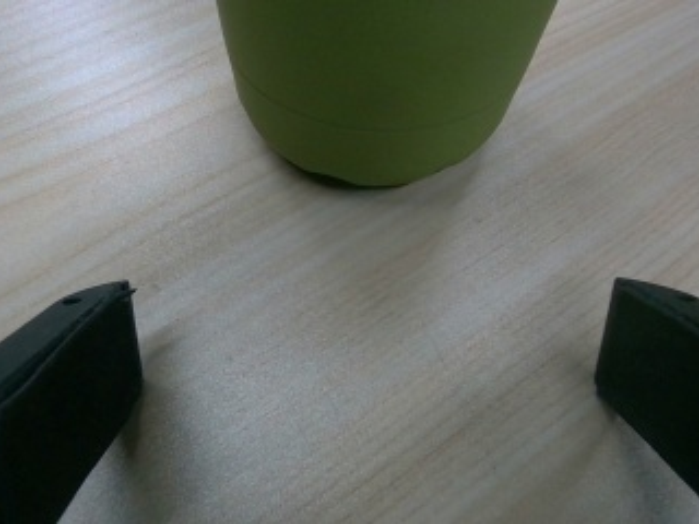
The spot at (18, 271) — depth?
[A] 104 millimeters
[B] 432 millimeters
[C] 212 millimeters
A
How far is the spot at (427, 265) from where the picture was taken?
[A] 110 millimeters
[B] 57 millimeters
A
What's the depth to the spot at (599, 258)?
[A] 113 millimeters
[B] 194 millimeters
A
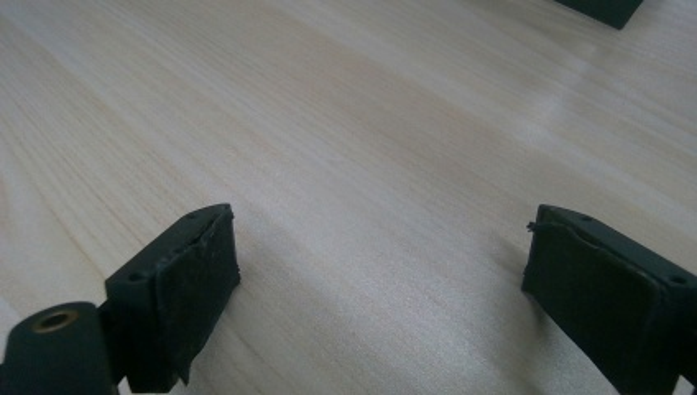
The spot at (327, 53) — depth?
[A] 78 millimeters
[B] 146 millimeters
B
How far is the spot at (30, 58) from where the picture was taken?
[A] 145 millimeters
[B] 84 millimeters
A
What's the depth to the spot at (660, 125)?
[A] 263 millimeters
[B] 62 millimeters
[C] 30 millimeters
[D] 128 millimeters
D
